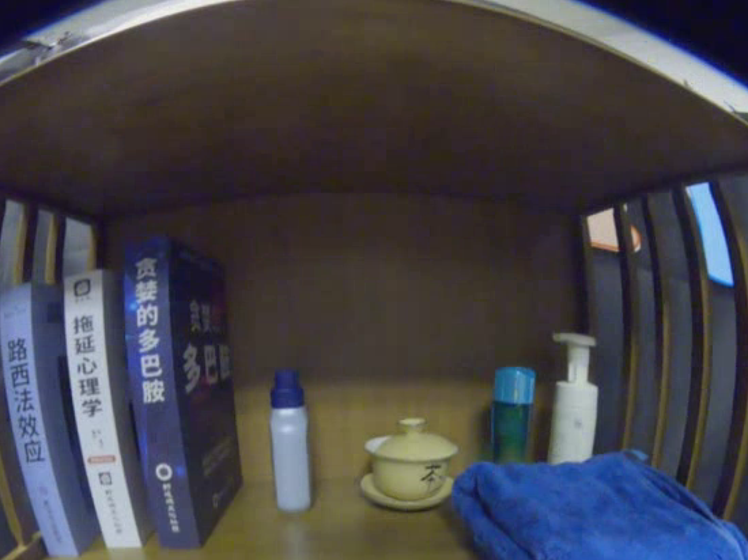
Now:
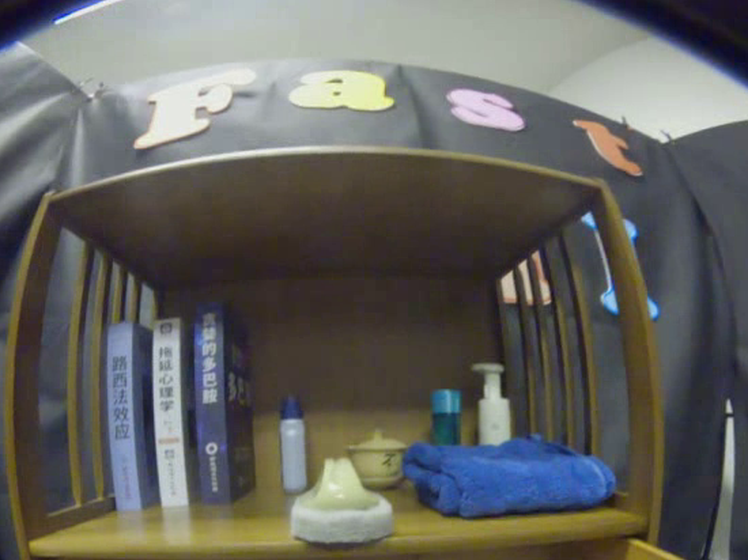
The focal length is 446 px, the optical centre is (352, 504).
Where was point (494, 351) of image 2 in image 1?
[574, 307]
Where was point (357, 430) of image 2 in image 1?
[382, 410]
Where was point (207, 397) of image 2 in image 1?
[150, 393]
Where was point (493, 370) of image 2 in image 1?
[580, 343]
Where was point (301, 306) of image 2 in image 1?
[302, 232]
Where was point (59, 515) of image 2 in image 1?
out of view
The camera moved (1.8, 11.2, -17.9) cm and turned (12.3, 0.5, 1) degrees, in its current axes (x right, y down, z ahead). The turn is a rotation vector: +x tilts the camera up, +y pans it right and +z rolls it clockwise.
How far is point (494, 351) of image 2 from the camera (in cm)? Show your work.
In image 1: (574, 307)
Lens distortion: too large to triangulate
Depth by eye ≈ 63.6 cm
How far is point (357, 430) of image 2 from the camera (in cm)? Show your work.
In image 1: (382, 410)
Lens distortion: too large to triangulate
Depth by eye ≈ 64.9 cm
